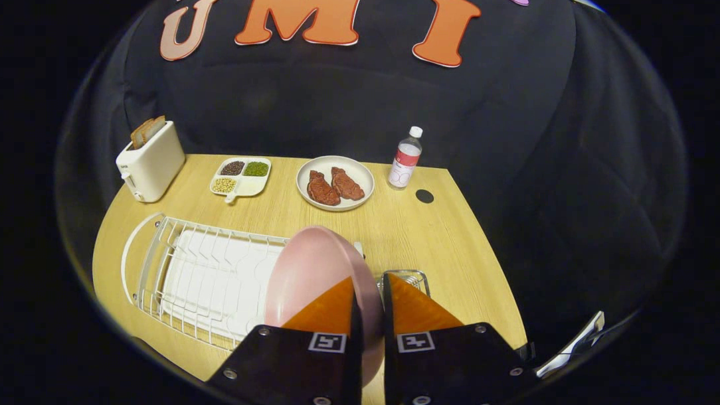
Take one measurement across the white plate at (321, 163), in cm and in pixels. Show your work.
Actual size ~ 19.0 cm
Edges: (296, 183), (374, 183)
Size in the image = 374 - 296 = 78 px
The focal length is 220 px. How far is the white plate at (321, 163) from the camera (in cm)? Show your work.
Depth = focal length * actual size / size in the image = 220 * 19.0 / 78 = 53.6 cm
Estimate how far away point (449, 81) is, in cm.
51.0
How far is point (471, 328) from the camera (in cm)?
6.2
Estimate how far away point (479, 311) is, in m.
0.326
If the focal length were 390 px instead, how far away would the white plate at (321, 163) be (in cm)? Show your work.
Depth = focal length * actual size / size in the image = 390 * 19.0 / 78 = 95.0 cm
